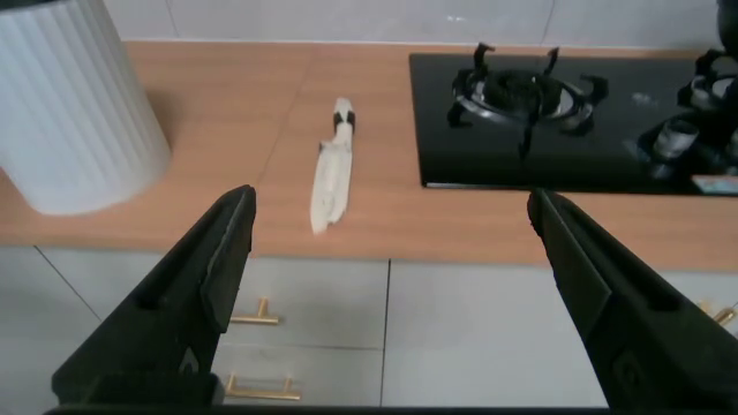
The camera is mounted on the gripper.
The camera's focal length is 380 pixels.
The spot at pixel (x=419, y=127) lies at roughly 54.6 centimeters from the camera.
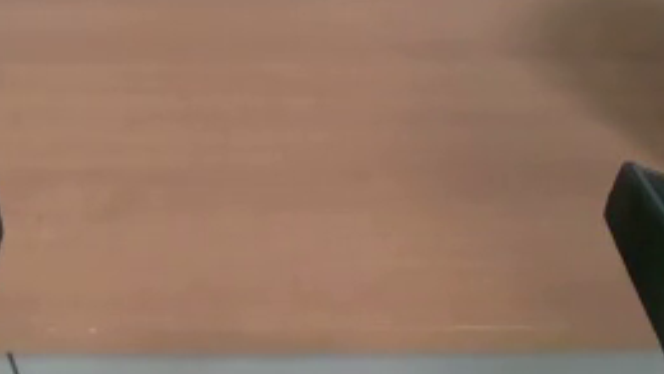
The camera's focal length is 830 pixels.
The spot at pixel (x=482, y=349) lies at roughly 41.1 centimeters from the camera.
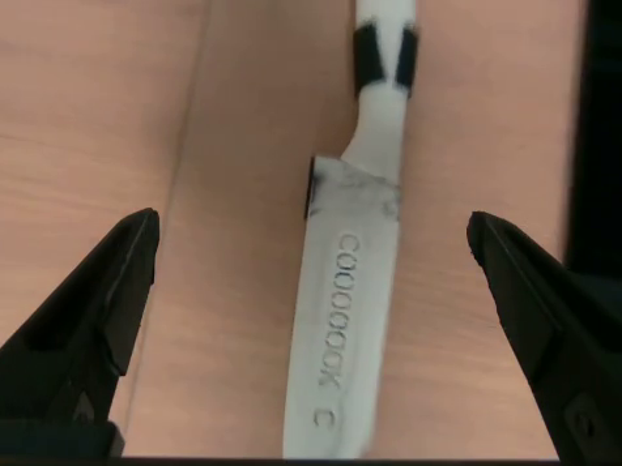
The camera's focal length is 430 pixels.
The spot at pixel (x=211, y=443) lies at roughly 21.4 centimeters from the camera.
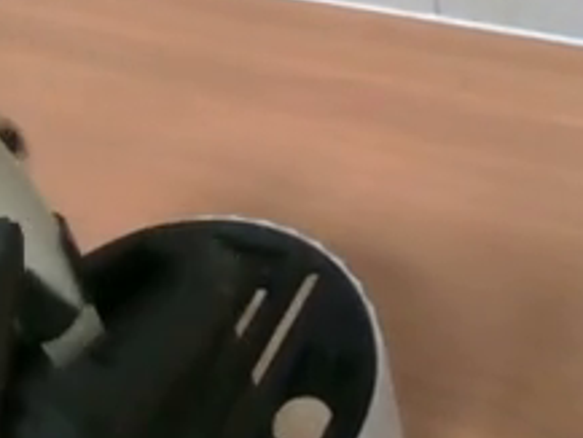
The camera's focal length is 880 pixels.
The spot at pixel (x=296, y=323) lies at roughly 32.1 centimeters from the camera.
